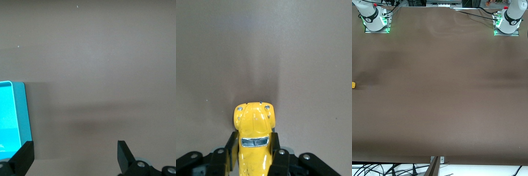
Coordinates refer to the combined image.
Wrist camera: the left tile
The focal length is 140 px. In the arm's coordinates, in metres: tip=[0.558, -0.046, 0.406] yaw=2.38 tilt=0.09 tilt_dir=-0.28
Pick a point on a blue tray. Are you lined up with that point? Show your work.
Blue tray: pixel (22, 113)
Where the gripper would land: (91, 91)
Offset right in the picture ≈ -0.262 m
Offset up in the picture ≈ -0.076 m
Picture right, in the arm's axes = (cos(yaw), sin(yaw)) = (cos(2.38), sin(2.38)) = (-0.724, 0.690)
Picture up, in the arm's axes = (-sin(yaw), cos(yaw)) = (-0.690, -0.724)
Move = offset right × picture right + offset up × picture up = -0.262 × (-0.724, 0.690) + (-0.076) × (-0.690, -0.724) = (0.242, -0.126) m
Goal = tip + move = (0.558, -0.046) + (0.242, -0.126) = (0.800, -0.172) m
Distance to move = √(0.242² + (-0.126)²) = 0.273 m
Lined up (within 0.02 m)? 0.273 ≥ 0.02, so no
